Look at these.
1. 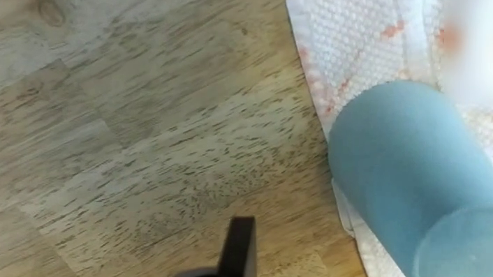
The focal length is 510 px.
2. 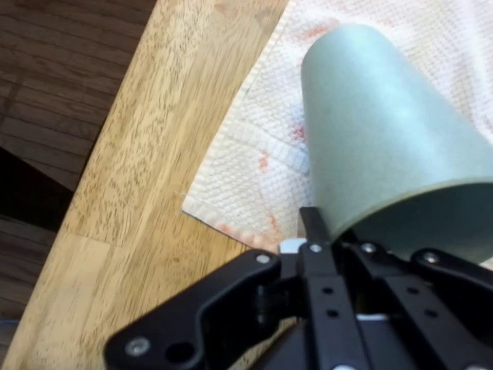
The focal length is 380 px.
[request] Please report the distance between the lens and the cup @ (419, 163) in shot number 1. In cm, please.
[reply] 22.5cm
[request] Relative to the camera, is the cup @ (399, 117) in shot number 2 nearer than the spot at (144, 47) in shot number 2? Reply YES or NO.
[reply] YES
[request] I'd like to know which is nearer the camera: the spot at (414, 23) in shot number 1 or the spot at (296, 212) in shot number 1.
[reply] The spot at (414, 23) in shot number 1
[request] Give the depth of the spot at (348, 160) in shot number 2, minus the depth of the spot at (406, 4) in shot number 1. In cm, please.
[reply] -14.6cm
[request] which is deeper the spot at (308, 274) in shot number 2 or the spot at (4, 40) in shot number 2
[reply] The spot at (4, 40) in shot number 2
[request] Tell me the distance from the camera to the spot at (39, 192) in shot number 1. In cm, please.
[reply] 34.8cm
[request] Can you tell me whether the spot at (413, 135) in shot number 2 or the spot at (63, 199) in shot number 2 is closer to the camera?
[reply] The spot at (413, 135) in shot number 2
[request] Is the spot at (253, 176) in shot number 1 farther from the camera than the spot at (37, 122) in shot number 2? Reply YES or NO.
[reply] NO
